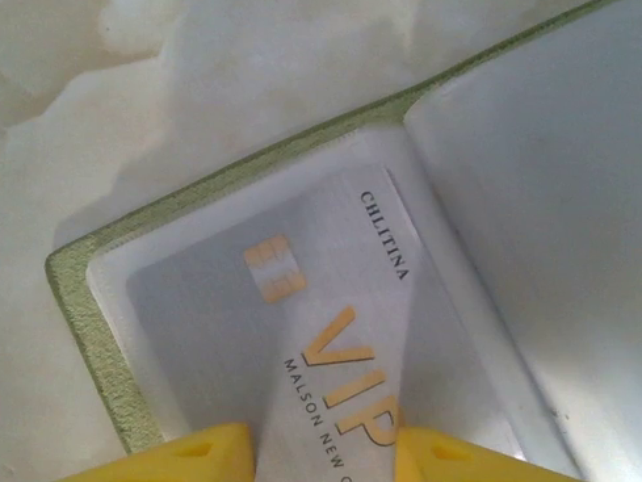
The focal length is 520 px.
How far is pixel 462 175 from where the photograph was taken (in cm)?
10.0

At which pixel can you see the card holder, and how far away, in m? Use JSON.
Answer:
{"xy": [91, 325], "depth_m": 0.100}

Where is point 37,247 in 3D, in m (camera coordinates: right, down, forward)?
(-0.056, 0.001, 0.101)

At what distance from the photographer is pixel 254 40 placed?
110mm

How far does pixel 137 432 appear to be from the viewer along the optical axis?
0.321 ft

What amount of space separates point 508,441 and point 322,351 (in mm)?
38

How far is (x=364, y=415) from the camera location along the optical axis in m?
0.093

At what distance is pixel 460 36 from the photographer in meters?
0.115

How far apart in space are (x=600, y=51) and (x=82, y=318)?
0.117 meters

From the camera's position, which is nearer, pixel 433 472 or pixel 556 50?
pixel 433 472

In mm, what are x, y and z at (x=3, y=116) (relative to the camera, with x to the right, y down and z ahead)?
(-64, -25, 104)

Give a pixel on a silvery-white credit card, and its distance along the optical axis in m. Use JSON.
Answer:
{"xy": [209, 325], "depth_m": 0.095}

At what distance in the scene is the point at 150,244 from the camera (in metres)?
0.099

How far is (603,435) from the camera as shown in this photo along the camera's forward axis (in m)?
0.094

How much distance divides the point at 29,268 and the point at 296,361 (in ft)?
0.183

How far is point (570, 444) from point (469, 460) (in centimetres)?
3.1

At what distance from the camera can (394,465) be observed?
3.62 inches

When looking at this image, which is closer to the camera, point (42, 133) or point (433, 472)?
point (433, 472)
